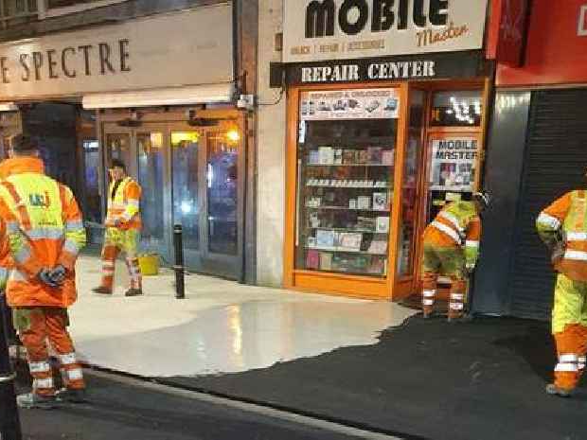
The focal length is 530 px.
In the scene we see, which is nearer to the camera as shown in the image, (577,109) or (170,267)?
(577,109)

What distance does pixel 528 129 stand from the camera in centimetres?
646

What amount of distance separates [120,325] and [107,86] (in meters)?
5.25

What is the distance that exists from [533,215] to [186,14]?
5.97 metres

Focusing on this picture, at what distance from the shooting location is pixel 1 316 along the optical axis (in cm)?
299

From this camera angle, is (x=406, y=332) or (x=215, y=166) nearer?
(x=406, y=332)

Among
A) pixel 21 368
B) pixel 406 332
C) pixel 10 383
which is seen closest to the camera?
pixel 10 383

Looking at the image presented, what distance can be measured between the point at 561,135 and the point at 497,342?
2.55 metres

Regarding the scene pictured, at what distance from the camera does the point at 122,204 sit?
23.9 ft

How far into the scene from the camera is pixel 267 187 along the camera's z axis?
814cm

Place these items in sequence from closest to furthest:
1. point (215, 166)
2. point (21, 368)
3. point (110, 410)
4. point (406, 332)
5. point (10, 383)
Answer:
1. point (10, 383)
2. point (110, 410)
3. point (21, 368)
4. point (406, 332)
5. point (215, 166)

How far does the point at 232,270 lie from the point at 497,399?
518cm

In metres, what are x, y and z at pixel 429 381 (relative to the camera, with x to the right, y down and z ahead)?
(1.21, 1.44, 4.78)

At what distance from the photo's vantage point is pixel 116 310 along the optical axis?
6.83 meters

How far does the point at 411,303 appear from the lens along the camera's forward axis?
745 cm

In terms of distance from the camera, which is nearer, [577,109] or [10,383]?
[10,383]

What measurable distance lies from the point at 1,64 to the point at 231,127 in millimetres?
6247

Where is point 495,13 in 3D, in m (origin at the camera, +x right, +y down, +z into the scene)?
(2.14, -2.19, 5.70)

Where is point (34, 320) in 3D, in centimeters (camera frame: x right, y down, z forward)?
(-202, 78, 414)

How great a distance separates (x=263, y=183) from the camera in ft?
26.8

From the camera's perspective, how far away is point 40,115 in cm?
1150

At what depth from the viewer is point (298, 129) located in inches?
310

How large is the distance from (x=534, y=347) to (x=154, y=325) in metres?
4.21
